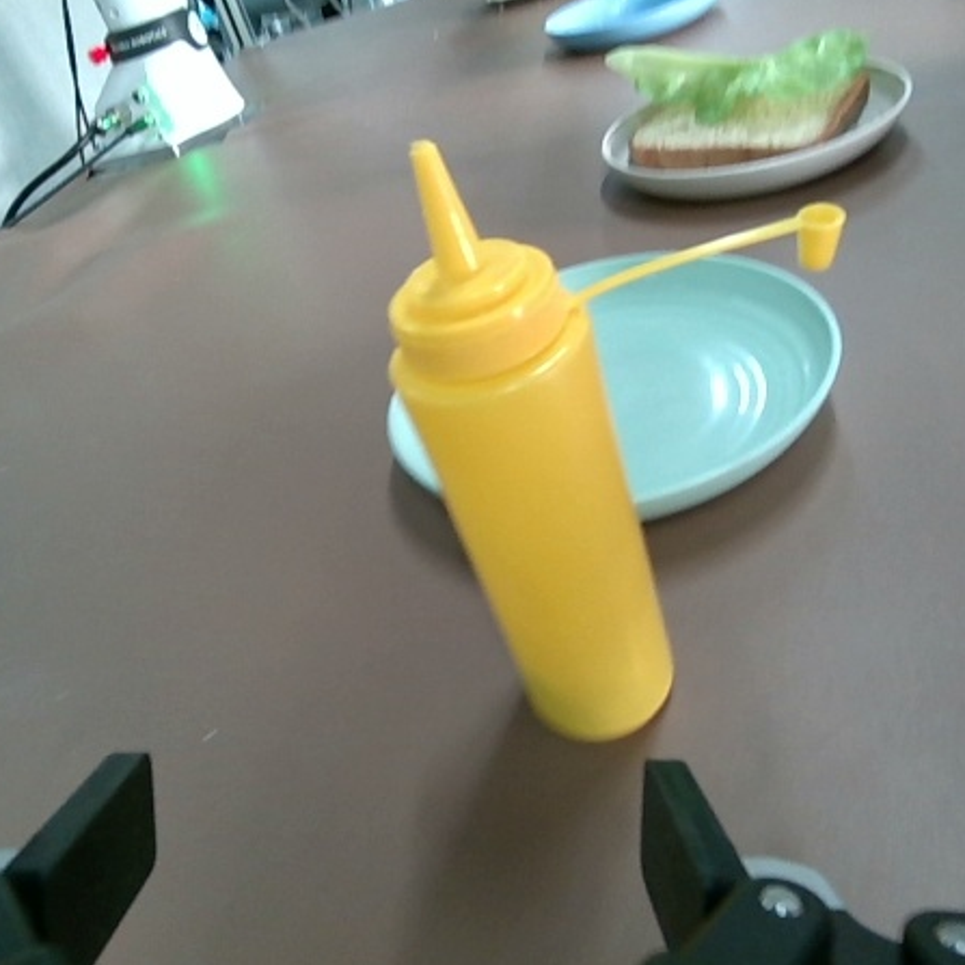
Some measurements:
How should the jaws travel relative to themselves to get to the yellow squeeze bottle at 495,376 in meters? Roughly is fine.
=> In the tool frame, the yellow squeeze bottle at 495,376 is offset from the fingertips by 0.02 meters right, 0.08 meters up and 0.02 meters forward.
Do you need to move left to be aligned with the mint green plate at 717,348?
=> no
How far in the gripper's pointing direction does the mint green plate at 717,348 lie beyond the fingertips in meters? Roughly is fine.
=> The approach depth from the fingertips to the mint green plate at 717,348 is about 0.24 meters.
What is the up/down distance the TCP must travel in the tool frame to align with the mint green plate at 717,348 in meters? Roughly is fine.
=> In end-effector coordinates, the vertical delta from the gripper's pointing axis to the mint green plate at 717,348 is 0.09 meters up.
